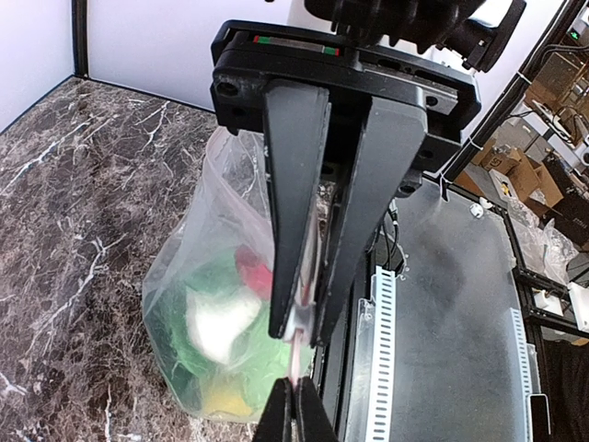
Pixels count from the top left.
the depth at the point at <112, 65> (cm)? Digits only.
66.2
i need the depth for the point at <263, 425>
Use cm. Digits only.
6.5
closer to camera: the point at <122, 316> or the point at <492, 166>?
point at <122, 316>
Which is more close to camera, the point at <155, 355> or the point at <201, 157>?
point at <155, 355>
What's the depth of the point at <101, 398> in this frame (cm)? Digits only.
28.6
